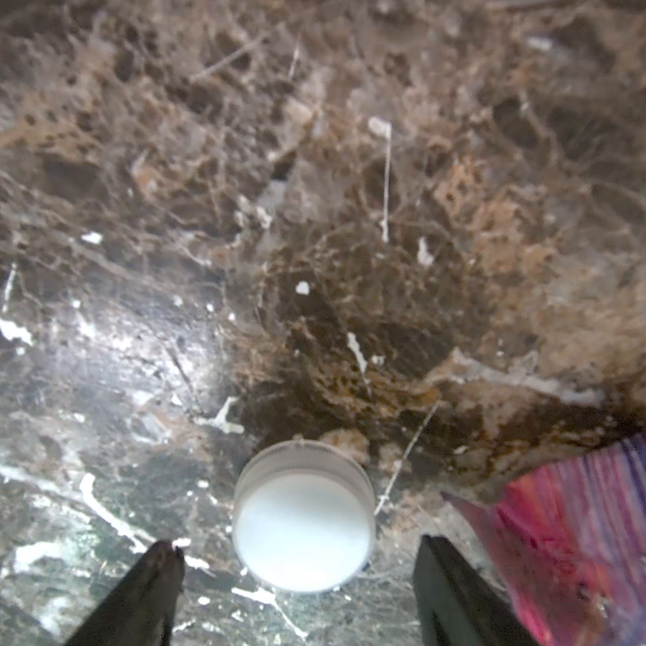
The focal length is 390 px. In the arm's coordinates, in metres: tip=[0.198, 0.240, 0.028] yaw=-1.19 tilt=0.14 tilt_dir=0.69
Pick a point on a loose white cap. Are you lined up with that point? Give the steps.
Loose white cap: at (302, 522)
Where the gripper would land: (304, 527)
Error right in the image ≈ 0.000 m
Error up in the image ≈ 0.002 m
Image right, in the arm's axes = (cos(yaw), sin(yaw)) = (cos(-1.19), sin(-1.19)) = (0.372, -0.928)
Image up, in the arm's axes = (-sin(yaw), cos(yaw)) = (0.928, 0.372)
Move = error right * image right + error up * image up = 0.000 * (0.372, -0.928) + 0.002 * (0.928, 0.372) = (0.002, 0.001) m
New position = tip + move = (0.198, 0.240) + (0.002, 0.001) = (0.200, 0.241) m
Length of the move = sqrt(0.002^2 + 0.001^2) = 0.002 m
Lined up (within 0.02 m)? 0.002 < 0.02, so yes
